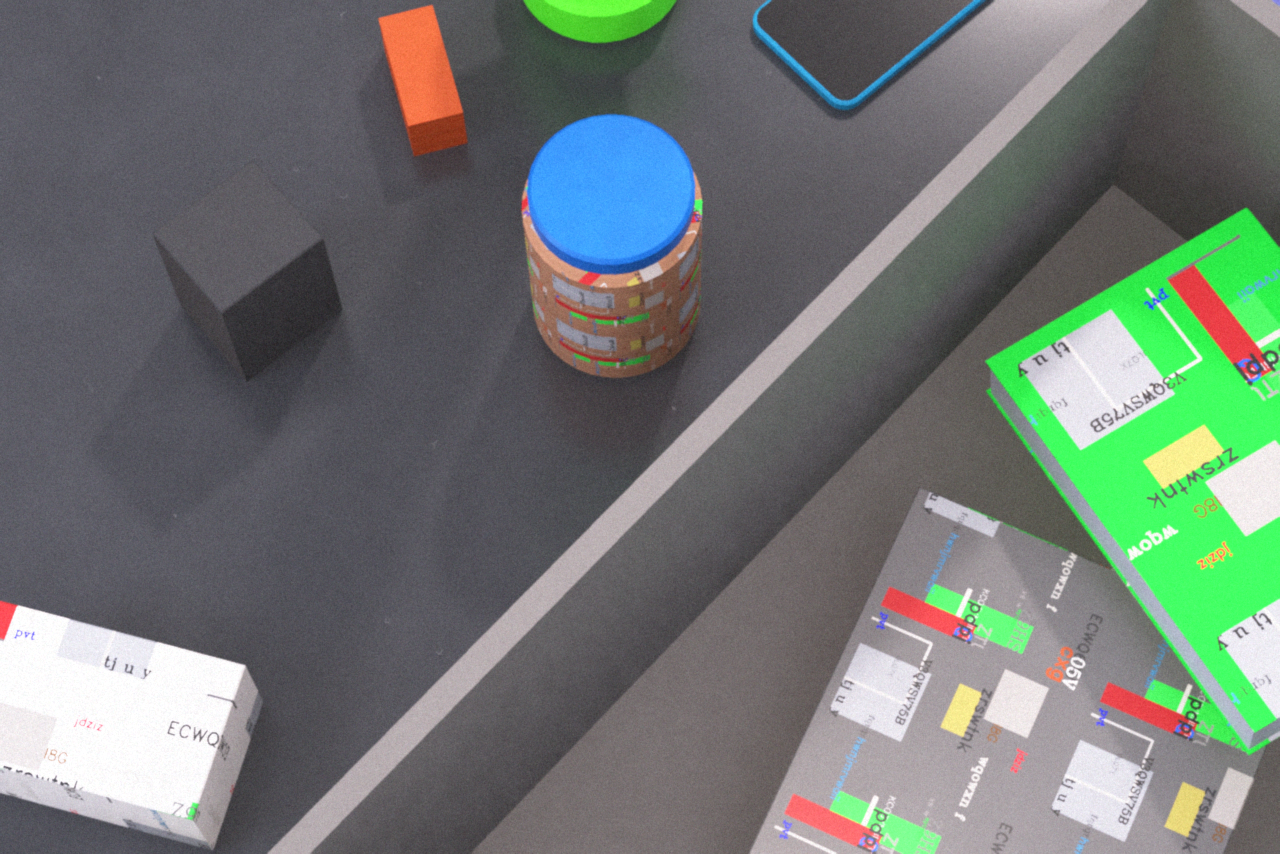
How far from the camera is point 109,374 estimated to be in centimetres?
143.0

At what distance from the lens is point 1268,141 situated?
1316 mm

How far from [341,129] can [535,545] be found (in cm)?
26.0

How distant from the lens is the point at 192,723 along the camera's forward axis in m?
1.295

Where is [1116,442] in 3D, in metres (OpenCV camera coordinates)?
(0.222, 0.007, 1.293)

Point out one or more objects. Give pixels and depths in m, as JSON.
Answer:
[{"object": "jar", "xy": [613, 245], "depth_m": 1.305}]

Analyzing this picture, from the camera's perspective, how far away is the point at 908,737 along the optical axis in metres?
1.292

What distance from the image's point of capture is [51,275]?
1452 millimetres

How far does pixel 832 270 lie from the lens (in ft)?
4.746

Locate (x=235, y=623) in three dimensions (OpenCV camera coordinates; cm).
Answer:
(-20.1, 9.8, 137.8)

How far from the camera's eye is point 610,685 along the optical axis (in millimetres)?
1324

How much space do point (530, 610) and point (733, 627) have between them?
0.243m

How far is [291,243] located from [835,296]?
30.5 cm

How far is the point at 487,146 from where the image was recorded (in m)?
1.477

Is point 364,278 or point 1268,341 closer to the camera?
point 1268,341

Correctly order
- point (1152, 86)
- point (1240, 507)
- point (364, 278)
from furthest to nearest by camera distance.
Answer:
point (364, 278)
point (1152, 86)
point (1240, 507)

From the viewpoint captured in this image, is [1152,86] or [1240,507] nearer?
[1240,507]

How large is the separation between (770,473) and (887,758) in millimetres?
143
